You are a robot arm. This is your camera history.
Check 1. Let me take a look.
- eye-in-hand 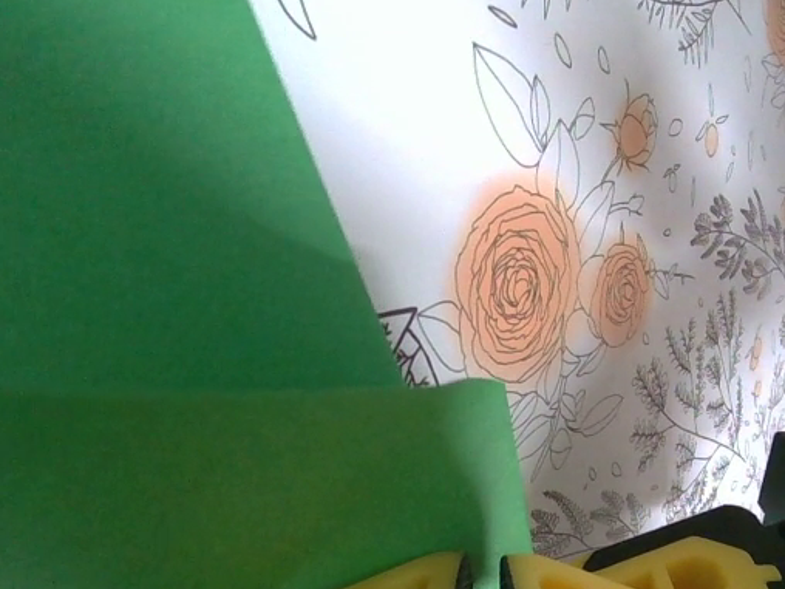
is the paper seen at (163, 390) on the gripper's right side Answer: no
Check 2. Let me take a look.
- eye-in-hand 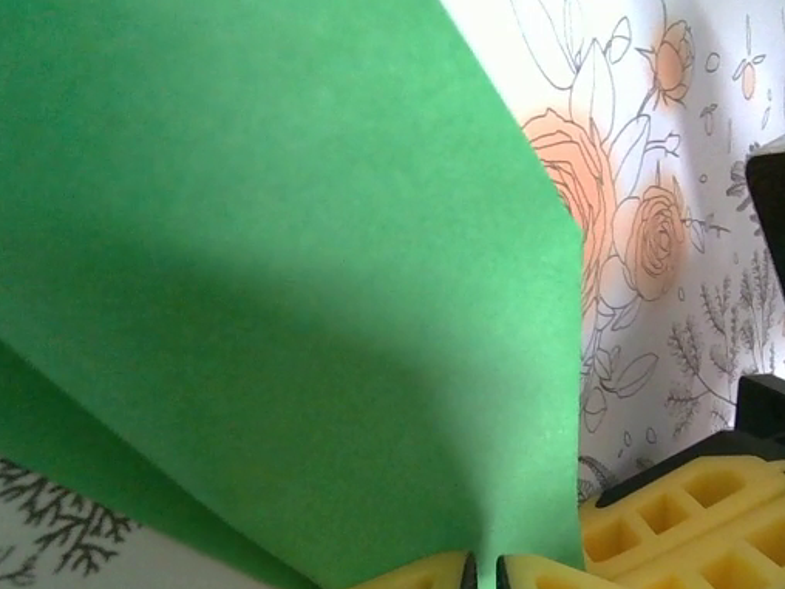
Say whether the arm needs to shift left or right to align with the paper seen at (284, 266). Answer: left
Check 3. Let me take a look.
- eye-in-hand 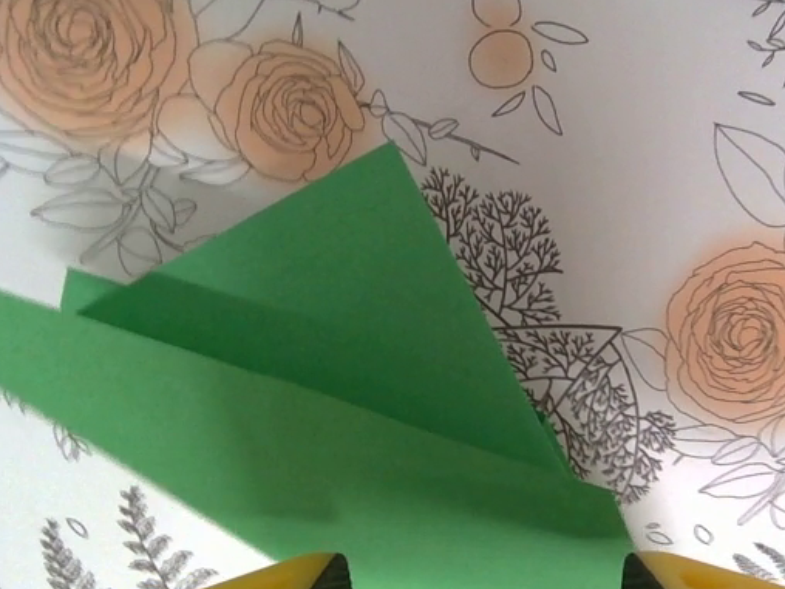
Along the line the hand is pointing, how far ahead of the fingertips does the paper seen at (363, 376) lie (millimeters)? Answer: roughly 43 millimeters
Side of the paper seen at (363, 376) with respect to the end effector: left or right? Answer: left
